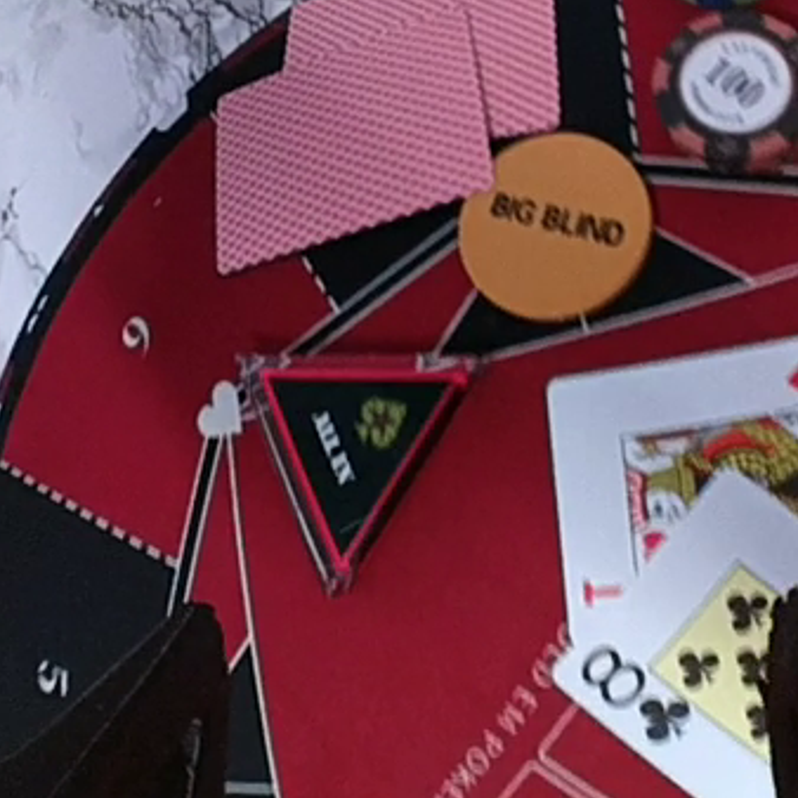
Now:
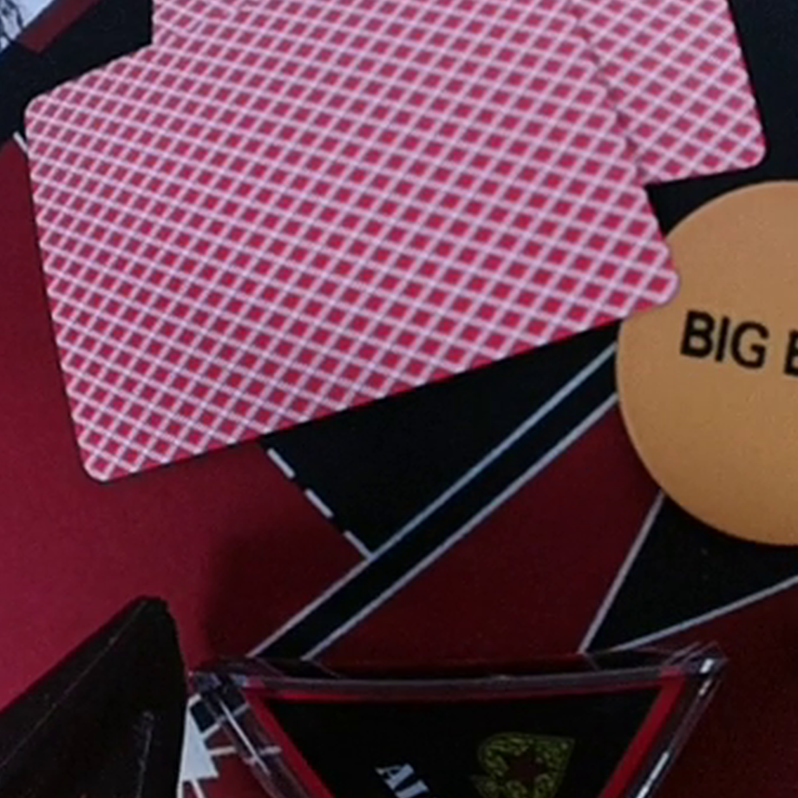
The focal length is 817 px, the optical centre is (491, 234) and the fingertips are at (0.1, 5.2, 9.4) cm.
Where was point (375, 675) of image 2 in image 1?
[323, 366]
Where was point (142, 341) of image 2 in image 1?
[255, 207]
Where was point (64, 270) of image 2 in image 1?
[225, 176]
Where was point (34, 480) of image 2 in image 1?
[190, 279]
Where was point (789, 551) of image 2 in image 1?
[538, 323]
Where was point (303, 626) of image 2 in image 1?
[299, 346]
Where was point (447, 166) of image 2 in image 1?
[402, 127]
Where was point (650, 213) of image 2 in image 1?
[487, 148]
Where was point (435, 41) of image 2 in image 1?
[409, 69]
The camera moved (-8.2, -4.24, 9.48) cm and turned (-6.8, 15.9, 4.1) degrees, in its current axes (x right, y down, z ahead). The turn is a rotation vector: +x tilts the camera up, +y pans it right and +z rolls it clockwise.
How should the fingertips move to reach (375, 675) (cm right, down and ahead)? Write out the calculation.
In image 1: (323, 366)
Lens distortion: too large to triangulate
Estimated depth ≈ 9.6 cm
Right of the camera ≈ -1.5 cm
Down from the camera ≈ 5.8 cm
From the fingertips = (right, down, depth) - fingertips = (-1.5, 5.8, 9.6) - (0.1, 5.2, 9.4) = (-1.6, 0.6, 0.2) cm
Would the fingertips close on that exact spot? yes
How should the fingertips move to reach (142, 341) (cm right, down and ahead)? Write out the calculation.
In image 1: (255, 207)
Lens distortion: large, but it has little effect on this depth
Corrected for the turn = (255, 207) rotated by (6.8, -15.9, -4.1) degrees = (-30, 127)
Shift in y = 127 - 341 = -214 px
Pixels from centre = 127 - 234 = -107 px
Depth = (focal length · move down - pixels from centre · move ahead) / shift = (817 · (-4.24) - (-107) · 9.48) / (-214) = (-3464.08 - (-1014.36)) / (-214) = -2449.72 / (-214) = 11.4 cm
Right of the camera ≈ -5.2 cm
Down from the camera ≈ 1.6 cm
From the fingertips = (right, down, depth) - fingertips = (-5.2, 1.6, 11.4) - (0.1, 5.2, 9.4) = (-5.3, -3.6, 2.0) cm
Would the fingertips close on that exact spot? no
